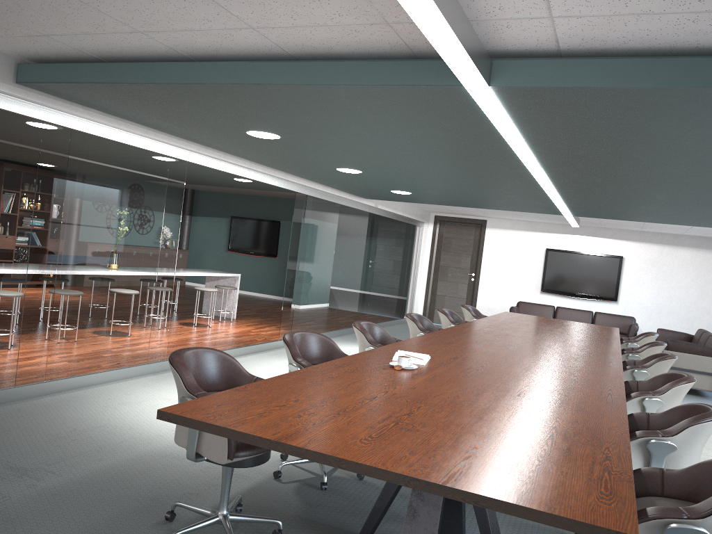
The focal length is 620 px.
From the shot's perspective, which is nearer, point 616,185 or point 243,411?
point 243,411

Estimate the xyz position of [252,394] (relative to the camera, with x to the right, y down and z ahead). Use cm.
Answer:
(-38, 46, 224)

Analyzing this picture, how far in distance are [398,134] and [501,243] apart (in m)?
8.17

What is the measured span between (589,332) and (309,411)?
5137mm

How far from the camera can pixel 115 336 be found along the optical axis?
194 inches

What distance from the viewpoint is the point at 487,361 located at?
369 centimetres

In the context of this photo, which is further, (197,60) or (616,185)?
(616,185)

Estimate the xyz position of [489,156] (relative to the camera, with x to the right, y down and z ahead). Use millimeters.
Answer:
(932, -772, 4318)

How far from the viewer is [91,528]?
255 cm

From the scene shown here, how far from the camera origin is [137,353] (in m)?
5.17

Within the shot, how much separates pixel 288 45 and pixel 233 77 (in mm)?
381

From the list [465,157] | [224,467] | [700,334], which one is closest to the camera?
[224,467]

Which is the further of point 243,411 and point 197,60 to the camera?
point 197,60

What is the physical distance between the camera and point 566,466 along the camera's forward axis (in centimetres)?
183

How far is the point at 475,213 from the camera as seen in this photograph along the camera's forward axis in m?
11.3

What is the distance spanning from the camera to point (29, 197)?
4.06m

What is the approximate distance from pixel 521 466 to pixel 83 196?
12.4 feet

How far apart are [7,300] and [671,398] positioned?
415 centimetres

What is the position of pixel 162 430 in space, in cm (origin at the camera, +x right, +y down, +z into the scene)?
(-122, 103, 390)

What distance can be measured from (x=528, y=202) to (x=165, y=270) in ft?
13.1

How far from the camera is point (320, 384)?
8.34ft

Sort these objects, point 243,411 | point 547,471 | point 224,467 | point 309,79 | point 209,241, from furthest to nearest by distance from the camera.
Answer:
1. point 209,241
2. point 309,79
3. point 224,467
4. point 243,411
5. point 547,471

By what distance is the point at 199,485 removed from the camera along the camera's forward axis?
123 inches
